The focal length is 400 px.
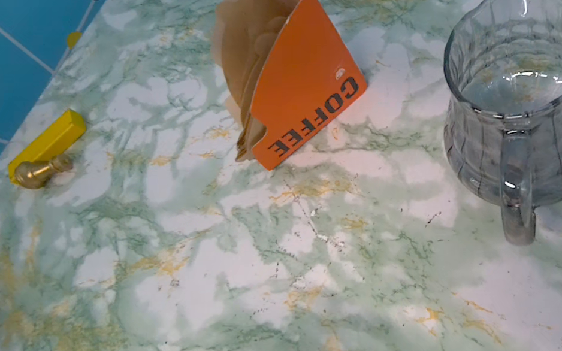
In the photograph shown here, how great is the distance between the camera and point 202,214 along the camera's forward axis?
400mm

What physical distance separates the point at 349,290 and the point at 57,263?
1.051 ft

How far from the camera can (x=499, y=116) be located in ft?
0.578

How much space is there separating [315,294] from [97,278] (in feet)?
0.760

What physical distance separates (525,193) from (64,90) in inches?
23.13

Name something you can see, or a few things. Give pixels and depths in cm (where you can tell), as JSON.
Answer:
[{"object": "clear glass jug", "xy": [525, 95]}, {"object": "orange-tagged packet", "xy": [283, 71], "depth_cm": 28.6}, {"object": "yellow block", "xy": [46, 149], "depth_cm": 54.6}]

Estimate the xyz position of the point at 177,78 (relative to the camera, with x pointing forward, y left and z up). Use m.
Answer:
(0.501, 0.104, 0.100)

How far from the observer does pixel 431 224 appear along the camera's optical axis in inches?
10.62

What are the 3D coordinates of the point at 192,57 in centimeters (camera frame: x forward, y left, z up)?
(50.3, 8.9, 12.4)

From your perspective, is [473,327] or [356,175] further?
[356,175]

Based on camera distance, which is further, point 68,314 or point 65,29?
point 65,29

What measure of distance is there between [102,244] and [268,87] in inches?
10.13

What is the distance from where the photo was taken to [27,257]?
510 millimetres

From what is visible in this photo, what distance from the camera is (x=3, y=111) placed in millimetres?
699

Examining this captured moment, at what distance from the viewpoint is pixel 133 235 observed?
0.439 meters

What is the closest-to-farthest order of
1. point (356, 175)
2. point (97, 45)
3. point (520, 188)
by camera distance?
1. point (520, 188)
2. point (356, 175)
3. point (97, 45)

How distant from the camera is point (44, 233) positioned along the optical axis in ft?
1.683

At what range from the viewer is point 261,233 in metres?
0.354
